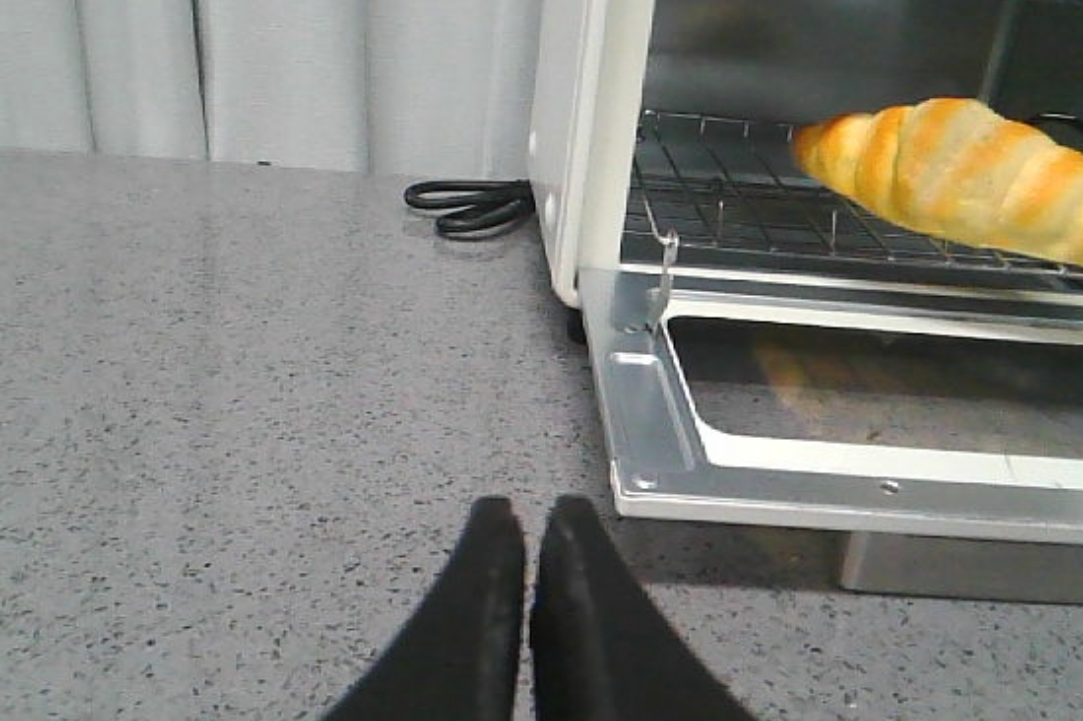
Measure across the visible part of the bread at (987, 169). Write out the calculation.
Real size ≈ 5.4 cm
Opposite edges: (969, 245), (1001, 117)
Size in pixels = √((1001 - 969)² + (245 - 117)²) = 132 px
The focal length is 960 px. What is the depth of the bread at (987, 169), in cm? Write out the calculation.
Distance from the camera = focal length × real size / size in pixels = 960 × 5.4 / 132 = 39.3 cm
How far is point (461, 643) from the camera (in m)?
0.08
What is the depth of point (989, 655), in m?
0.28
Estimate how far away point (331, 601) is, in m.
0.27
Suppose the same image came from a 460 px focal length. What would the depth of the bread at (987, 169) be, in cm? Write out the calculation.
Distance from the camera = focal length × real size / size in pixels = 460 × 5.4 / 132 = 18.8 cm
